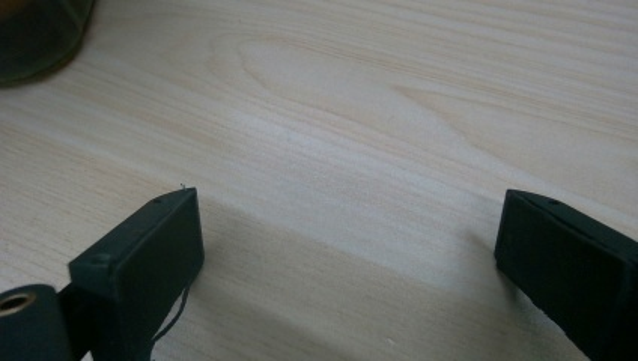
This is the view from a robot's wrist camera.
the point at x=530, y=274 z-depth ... 3.0 inches
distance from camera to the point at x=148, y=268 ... 2.4 inches
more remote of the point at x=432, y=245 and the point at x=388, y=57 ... The point at x=388, y=57
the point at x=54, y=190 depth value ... 4.4 inches
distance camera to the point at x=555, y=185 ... 4.4 inches
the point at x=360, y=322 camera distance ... 3.6 inches
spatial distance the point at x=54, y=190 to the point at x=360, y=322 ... 4.3 inches
